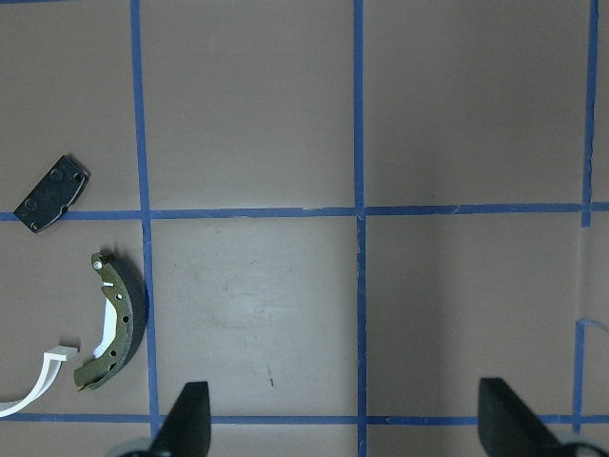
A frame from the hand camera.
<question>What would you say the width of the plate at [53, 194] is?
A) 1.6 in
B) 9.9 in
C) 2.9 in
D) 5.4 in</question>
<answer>A)</answer>
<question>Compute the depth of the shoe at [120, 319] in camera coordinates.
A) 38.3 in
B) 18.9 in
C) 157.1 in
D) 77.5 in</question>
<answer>B)</answer>
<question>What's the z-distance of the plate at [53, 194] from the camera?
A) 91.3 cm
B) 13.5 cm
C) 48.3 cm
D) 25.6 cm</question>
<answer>C)</answer>
